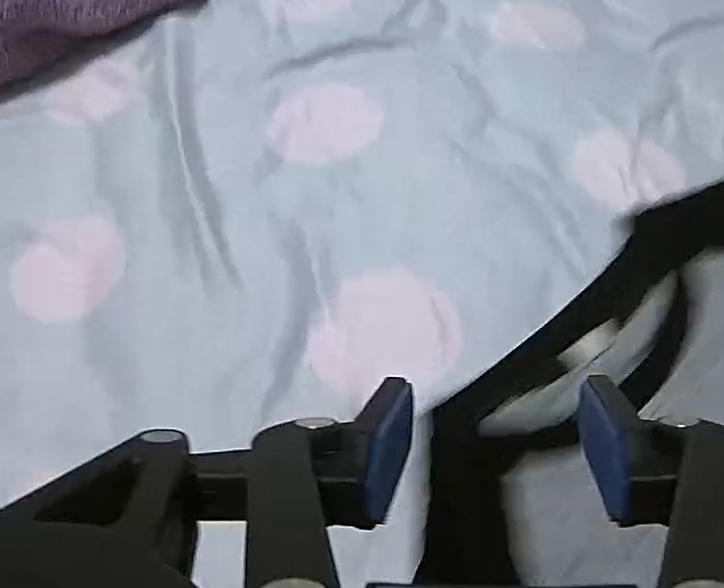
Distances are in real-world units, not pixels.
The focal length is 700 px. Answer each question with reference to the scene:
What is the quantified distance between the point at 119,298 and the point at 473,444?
0.187 m

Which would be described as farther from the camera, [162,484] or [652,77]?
[652,77]

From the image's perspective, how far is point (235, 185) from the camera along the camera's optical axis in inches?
15.25

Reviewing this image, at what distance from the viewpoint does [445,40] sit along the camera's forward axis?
0.464 metres

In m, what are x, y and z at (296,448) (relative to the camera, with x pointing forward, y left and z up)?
(0.098, 0.010, -0.022)

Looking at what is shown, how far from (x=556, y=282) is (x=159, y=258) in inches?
8.04

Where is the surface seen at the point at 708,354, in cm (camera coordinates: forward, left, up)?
(30.2, -16.0, -3.1)

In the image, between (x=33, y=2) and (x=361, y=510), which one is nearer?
(x=361, y=510)

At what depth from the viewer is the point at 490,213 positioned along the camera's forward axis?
1.208 feet

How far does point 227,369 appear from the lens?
32.1cm

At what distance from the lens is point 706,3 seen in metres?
0.500

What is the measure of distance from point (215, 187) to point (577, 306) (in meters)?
0.206

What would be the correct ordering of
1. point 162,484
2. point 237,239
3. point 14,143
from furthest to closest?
1. point 14,143
2. point 237,239
3. point 162,484

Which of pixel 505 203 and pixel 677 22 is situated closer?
pixel 505 203

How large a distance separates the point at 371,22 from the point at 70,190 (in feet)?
0.793

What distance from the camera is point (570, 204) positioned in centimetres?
37.0

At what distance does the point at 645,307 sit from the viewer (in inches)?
12.77

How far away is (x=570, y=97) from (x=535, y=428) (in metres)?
0.233

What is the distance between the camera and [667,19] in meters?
0.484

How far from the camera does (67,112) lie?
44.1 cm

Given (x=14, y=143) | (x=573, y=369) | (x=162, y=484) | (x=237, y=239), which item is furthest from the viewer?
(x=14, y=143)

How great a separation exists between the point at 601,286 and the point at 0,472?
307 mm

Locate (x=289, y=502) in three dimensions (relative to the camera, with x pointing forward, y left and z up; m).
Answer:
(0.084, 0.010, -0.025)
